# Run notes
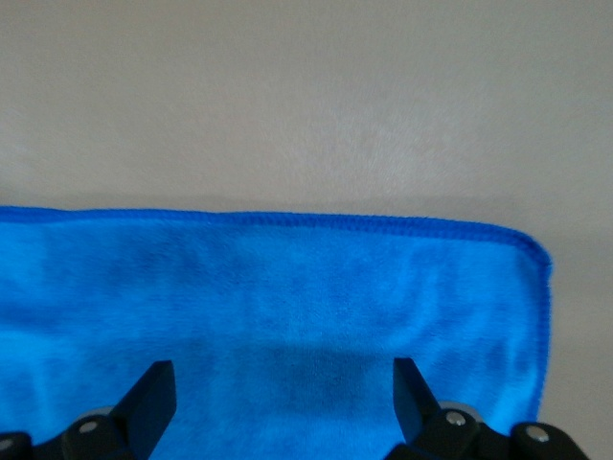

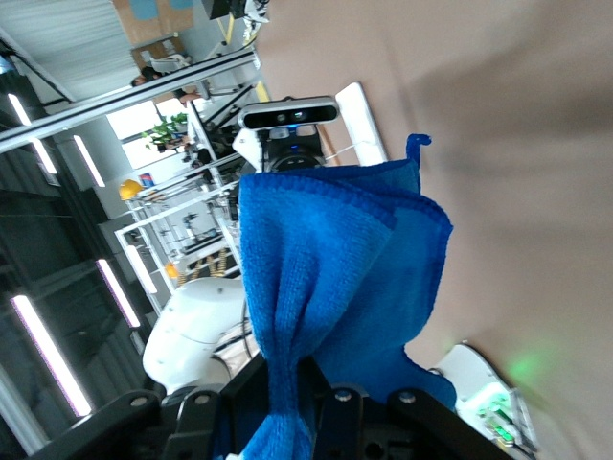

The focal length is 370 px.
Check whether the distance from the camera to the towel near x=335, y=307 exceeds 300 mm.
no

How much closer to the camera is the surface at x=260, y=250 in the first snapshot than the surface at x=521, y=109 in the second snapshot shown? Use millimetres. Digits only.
250

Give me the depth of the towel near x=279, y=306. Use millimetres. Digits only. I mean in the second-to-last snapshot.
178

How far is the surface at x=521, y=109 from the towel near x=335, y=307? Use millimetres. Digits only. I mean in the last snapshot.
405

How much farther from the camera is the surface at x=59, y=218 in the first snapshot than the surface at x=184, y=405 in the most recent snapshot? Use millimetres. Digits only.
74

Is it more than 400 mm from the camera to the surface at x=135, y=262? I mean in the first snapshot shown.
no

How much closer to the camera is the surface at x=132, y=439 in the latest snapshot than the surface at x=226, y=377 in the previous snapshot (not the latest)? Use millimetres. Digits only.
84

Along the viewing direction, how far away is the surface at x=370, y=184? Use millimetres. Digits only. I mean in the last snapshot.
163

